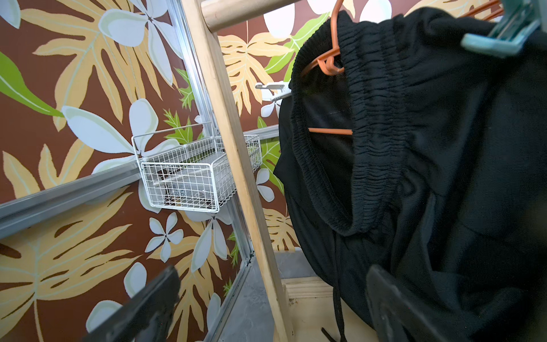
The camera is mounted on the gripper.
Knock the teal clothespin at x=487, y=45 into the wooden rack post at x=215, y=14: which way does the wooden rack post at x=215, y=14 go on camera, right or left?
left
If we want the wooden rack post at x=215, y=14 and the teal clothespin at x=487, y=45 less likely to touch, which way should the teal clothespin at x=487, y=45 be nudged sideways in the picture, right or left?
right
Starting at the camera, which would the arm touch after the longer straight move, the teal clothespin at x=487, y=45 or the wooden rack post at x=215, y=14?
the wooden rack post
